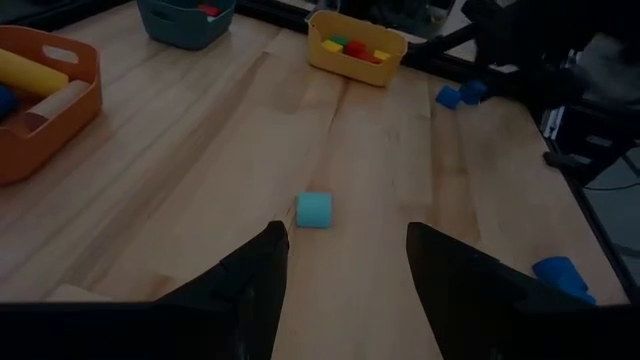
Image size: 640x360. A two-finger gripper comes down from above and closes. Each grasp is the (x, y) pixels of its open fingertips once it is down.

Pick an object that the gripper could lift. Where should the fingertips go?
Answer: [[282, 211], [339, 215]]

